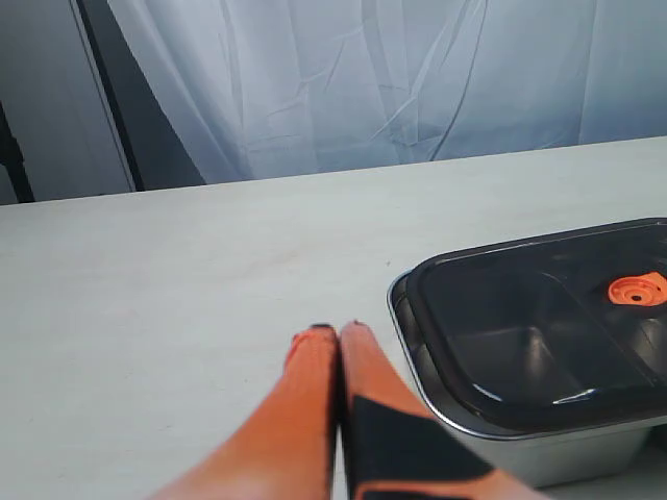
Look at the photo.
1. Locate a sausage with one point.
no sausage in view
2. which is deeper the spot at pixel (479, 304) or the dark upright strip at (115, 94)
dark upright strip at (115, 94)
3. Please compare the spot at pixel (302, 480) and the lunch box at (521, 427) and say which is nearer to the camera.
spot at pixel (302, 480)
